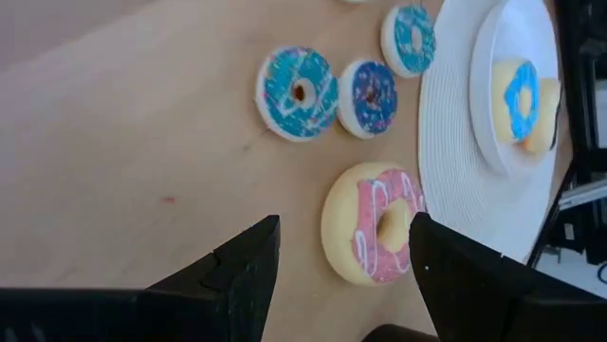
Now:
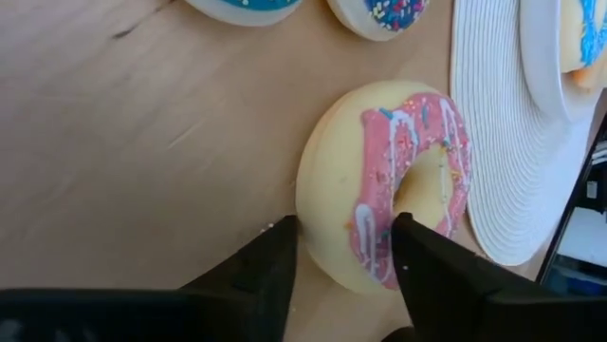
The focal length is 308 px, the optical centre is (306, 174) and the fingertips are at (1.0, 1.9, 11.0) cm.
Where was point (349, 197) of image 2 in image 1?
[351, 225]
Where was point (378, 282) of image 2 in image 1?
[369, 276]
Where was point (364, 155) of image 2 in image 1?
[359, 203]
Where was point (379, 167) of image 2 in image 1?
[367, 210]
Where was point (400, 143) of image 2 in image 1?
[378, 197]
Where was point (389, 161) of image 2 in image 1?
[372, 207]
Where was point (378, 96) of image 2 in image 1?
[366, 171]
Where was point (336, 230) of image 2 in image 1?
[344, 243]
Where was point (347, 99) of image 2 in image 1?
[348, 173]
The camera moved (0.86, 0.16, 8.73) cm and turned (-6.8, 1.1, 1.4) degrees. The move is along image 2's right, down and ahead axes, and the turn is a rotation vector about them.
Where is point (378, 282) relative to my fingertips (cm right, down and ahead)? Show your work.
Same point in image 1: (369, 276)
Lens distortion: small
Corrected for the turn = (369, 276) rotated by (6.8, -1.1, -1.4) degrees = (363, 235)
Disparity in y = 235 - 282 = -47 px
Pixels from centre = 235 - 174 = 61 px
Depth = (focal length * move down - pixels from centre * move ahead) / disparity = (308 * 0.16 - 61 * 8.73) / (-47) = (49.28 - 532.53) / (-47) = -483.25 / (-47) = 10.3 cm
Right of the camera = (x - centre x) * depth / focal length = (378 - 306) * 10.3 / 308 = 2.4 cm
Down from the camera = (y - centre y) * depth / focal length = (282 - 174) * 10.3 / 308 = 3.6 cm
Offset = (right, down, depth) - fingertips = (2.4, 3.6, 10.3) - (1.0, 1.9, 11.0) = (1.4, 1.7, -0.7) cm
Between the fingers? maybe
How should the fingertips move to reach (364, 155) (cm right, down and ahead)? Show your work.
Same point in image 1: (359, 203)
Lens distortion: small, but the point shifts too little to triangulate reliably
Depth ~ 9.1 cm
Right of the camera = (x - centre x) * depth / focal length = (364 - 306) * 9.1 / 308 = 1.7 cm
Down from the camera = (y - centre y) * depth / focal length = (155 - 174) * 9.1 / 308 = -0.6 cm
Offset = (right, down, depth) - fingertips = (1.7, -0.6, 9.1) - (1.0, 1.9, 11.0) = (0.7, -2.5, -1.9) cm
Between the fingers? no
